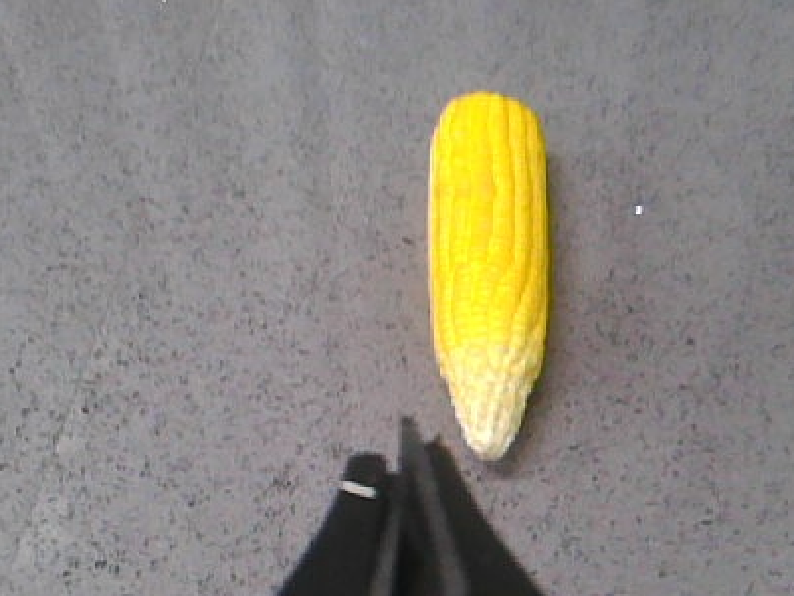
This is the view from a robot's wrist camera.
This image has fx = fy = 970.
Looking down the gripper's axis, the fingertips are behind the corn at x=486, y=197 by 10.6in.
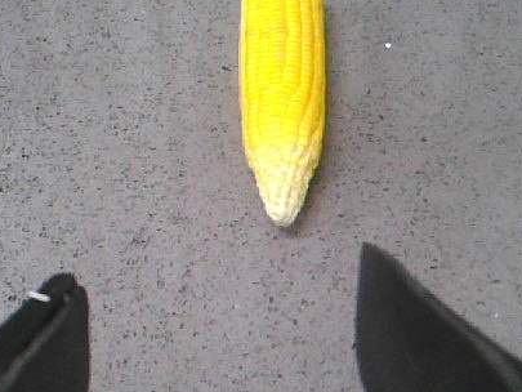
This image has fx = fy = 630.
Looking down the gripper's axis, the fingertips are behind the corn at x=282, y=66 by 9.0in.
